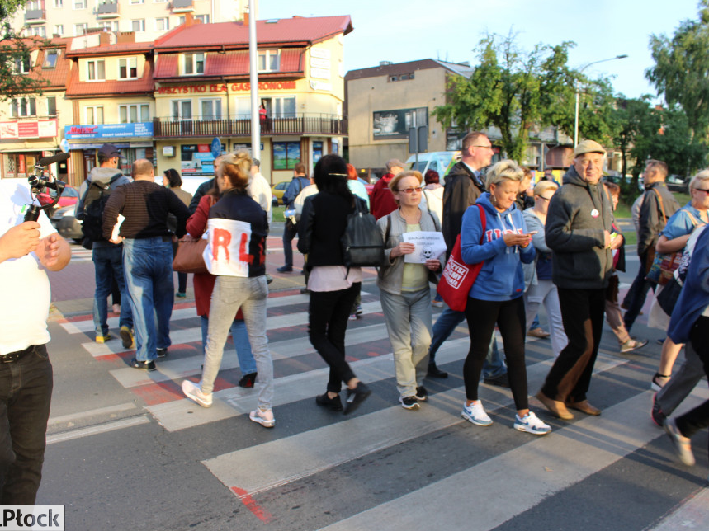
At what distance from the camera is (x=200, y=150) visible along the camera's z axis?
43364 millimetres

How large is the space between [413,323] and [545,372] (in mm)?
1751

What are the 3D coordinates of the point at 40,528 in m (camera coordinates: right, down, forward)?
(-1.61, 1.35, 3.00)

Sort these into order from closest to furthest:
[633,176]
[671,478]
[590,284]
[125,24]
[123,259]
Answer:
1. [671,478]
2. [590,284]
3. [123,259]
4. [633,176]
5. [125,24]

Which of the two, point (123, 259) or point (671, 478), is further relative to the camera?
point (123, 259)

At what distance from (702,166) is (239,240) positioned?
1742 inches

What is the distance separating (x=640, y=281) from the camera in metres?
6.86

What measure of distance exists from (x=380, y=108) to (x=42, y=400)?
5218 cm

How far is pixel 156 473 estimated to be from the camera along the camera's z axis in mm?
3627

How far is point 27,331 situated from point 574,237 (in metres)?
3.52

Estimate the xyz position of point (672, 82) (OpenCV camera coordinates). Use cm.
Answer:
(2155, -1246, 4027)

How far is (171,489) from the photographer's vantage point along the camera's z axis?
11.3ft

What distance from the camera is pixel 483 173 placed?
18.8 feet

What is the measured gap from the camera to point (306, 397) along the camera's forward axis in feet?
16.4

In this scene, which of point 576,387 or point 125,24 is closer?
point 576,387

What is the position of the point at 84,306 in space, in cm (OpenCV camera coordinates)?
(-388, 59, 846)

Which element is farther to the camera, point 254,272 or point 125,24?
point 125,24

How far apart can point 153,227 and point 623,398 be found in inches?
178

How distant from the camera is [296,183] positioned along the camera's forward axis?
1062 centimetres

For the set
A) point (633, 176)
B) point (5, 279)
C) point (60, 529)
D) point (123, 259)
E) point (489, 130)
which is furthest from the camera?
point (489, 130)

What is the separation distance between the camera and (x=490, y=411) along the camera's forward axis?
4.74 metres

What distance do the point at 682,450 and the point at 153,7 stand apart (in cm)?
6780

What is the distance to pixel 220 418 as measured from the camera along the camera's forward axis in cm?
451
